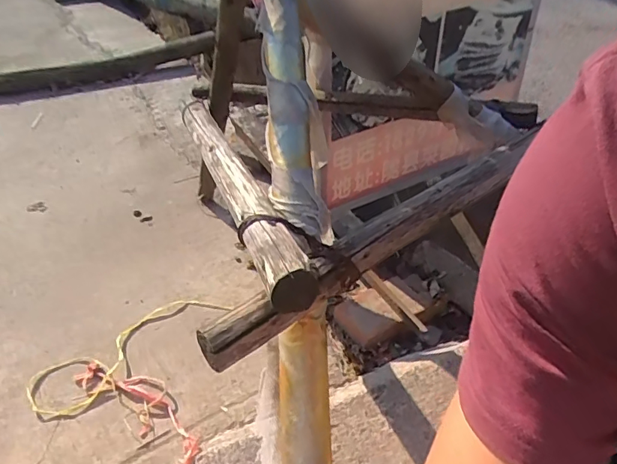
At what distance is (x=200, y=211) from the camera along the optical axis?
133.0 cm

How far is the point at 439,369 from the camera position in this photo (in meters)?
0.813

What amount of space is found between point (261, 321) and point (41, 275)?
2.828ft

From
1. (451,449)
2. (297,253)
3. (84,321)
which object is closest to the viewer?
(451,449)

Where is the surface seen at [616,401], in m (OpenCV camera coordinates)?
(0.148, 0.082, 0.231)

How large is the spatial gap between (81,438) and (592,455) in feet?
2.647

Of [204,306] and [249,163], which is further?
[249,163]

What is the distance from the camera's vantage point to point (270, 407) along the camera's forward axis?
568mm

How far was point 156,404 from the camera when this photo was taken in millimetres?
848

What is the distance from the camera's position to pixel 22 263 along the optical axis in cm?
113.9

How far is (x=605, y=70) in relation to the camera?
0.686ft

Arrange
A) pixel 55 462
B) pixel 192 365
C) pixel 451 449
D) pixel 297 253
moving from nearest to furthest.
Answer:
1. pixel 451 449
2. pixel 297 253
3. pixel 55 462
4. pixel 192 365

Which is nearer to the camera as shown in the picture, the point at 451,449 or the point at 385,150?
the point at 451,449

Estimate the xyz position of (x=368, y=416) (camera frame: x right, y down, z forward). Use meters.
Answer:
(0.095, 0.293, 0.765)

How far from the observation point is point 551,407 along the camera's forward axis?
0.757ft

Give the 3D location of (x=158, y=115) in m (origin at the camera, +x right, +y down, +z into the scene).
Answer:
(-0.544, -0.424, 1.743)

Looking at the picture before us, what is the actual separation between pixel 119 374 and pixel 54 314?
0.240 metres

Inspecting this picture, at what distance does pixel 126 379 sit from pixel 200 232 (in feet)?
1.502

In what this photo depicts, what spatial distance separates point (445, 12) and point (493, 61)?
0.776ft

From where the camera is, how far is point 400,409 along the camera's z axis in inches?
30.35

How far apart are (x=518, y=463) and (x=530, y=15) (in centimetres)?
126.5

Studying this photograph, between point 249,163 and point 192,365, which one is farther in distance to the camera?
point 249,163

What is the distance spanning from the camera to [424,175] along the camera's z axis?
131.2cm
